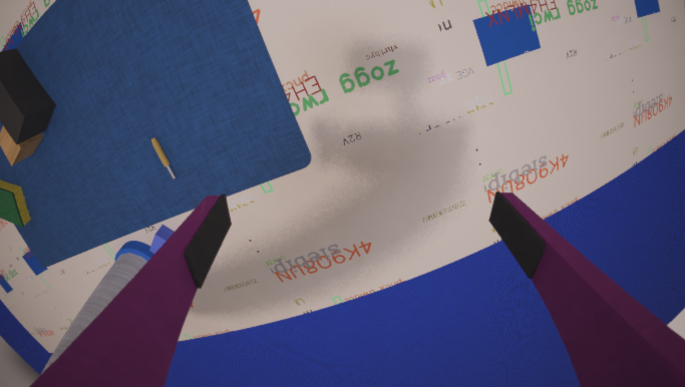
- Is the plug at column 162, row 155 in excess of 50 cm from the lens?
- No.
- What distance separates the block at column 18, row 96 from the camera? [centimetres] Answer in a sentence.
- The range from the camera to the block at column 18, row 96 is 21.4 cm.
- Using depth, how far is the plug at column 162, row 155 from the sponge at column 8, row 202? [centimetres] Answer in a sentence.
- The estimated distance from the sponge at column 8, row 202 to the plug at column 162, row 155 is 36.5 cm.
